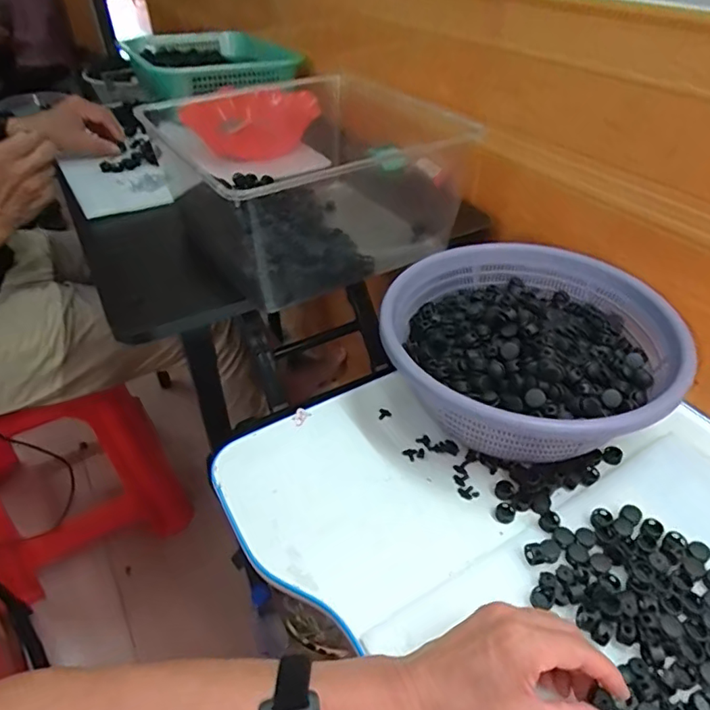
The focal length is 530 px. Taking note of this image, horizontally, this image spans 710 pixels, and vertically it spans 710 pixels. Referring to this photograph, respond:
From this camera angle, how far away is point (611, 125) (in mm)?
553

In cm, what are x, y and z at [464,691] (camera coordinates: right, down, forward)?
(6.7, 20.4, 32.5)

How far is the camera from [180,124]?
861 millimetres

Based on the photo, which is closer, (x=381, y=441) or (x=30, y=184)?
(x=381, y=441)

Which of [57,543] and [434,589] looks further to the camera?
[57,543]

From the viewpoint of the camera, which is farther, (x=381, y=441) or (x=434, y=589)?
(x=381, y=441)

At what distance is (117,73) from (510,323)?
1.251 meters

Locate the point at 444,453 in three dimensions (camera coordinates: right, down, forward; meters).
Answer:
(0.091, 0.100, 0.541)

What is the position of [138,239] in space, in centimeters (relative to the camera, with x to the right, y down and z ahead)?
(-30.0, -16.0, 74.3)

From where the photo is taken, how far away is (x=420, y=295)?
2.030 ft

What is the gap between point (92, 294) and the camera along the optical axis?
34.10 inches

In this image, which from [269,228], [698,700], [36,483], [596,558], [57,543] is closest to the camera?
[698,700]

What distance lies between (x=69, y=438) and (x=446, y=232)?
1.036 m

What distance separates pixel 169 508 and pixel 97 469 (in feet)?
0.917

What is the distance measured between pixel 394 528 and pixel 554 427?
0.167m

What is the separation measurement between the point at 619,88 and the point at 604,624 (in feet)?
1.571

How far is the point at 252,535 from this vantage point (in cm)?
48.3

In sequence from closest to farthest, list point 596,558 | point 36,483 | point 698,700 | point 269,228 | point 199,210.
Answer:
point 698,700
point 596,558
point 269,228
point 199,210
point 36,483

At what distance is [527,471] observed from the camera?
0.517 m

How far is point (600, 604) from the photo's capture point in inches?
15.90

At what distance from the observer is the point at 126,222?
2.357 ft

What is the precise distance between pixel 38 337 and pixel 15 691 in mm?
569

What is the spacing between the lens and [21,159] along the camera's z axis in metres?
0.626
